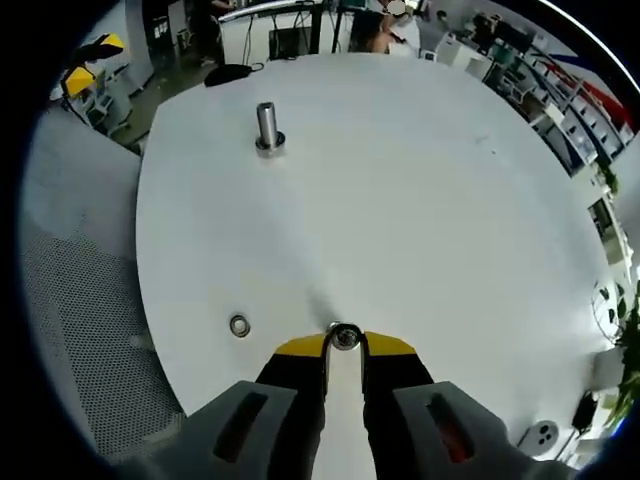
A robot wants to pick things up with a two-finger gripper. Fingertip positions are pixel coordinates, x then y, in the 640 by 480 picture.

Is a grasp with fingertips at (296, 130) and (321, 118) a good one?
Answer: No

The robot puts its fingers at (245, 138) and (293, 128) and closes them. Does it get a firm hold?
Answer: Yes

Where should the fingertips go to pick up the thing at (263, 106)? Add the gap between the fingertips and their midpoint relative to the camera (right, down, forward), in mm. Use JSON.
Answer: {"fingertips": [[254, 135], [282, 122]], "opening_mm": 35, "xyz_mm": [-73, -122, 199]}

